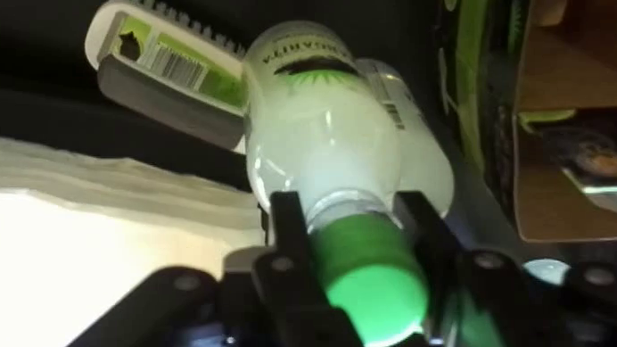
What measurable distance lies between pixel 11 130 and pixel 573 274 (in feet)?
0.87

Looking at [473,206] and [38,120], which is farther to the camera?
[473,206]

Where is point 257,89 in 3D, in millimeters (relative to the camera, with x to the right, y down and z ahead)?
(-19, -30, 233)

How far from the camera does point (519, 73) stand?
0.23 metres

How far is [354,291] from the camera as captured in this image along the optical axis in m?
0.14

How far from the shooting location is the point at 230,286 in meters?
0.13

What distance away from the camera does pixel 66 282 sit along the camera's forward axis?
29.6 cm

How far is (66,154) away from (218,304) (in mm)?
220

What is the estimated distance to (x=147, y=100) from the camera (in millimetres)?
281

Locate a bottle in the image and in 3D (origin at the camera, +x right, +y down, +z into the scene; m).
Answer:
(322,129), at (0.004, -0.013, 0.198)

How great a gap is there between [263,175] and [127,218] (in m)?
0.11

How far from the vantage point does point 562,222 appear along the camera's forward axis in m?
0.26

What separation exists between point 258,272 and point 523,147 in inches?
5.97

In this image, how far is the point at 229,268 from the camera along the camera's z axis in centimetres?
13.5

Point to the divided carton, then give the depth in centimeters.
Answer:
(479,58), 27.1 centimeters

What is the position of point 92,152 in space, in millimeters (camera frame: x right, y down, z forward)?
(-108, -11, 317)

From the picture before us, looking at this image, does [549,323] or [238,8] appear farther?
[238,8]

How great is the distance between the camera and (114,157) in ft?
1.05

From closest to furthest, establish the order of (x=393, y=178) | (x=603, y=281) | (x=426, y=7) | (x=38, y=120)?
(x=603, y=281)
(x=393, y=178)
(x=38, y=120)
(x=426, y=7)
